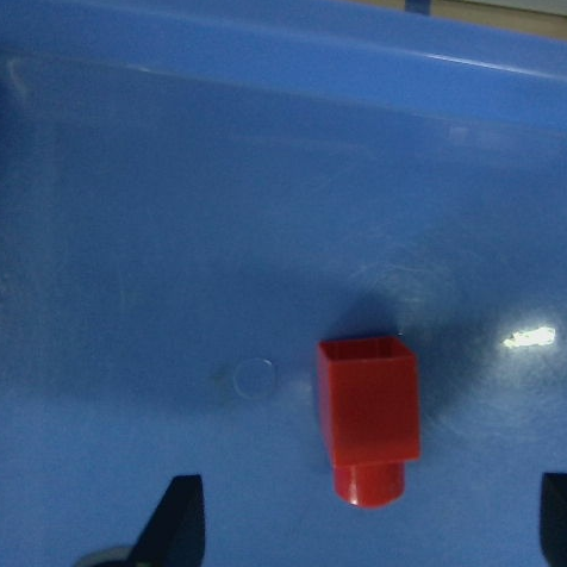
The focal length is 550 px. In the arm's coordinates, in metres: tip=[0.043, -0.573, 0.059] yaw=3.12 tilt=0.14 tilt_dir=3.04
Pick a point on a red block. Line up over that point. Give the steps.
Red block: at (367, 375)
Spot straight below the gripper: (356, 441)
Error right in the picture: about 0.005 m
Error up in the picture: about 0.023 m
Picture right, in the arm's axes = (cos(yaw), sin(yaw)) = (cos(3.12), sin(3.12)) = (-1.000, 0.022)
Picture up, in the arm's axes = (-sin(yaw), cos(yaw)) = (-0.022, -1.000)
Move = error right * picture right + error up * picture up = 0.005 * (-1.000, 0.022) + 0.023 * (-0.022, -1.000) = (-0.006, -0.023) m
New position = tip + move = (0.043, -0.573) + (-0.006, -0.023) = (0.037, -0.596) m
Distance to move = sqrt((-0.006)^2 + (-0.023)^2) = 0.024 m
Lined up before moving (within 0.02 m)? 0.024 >= 0.02, so no
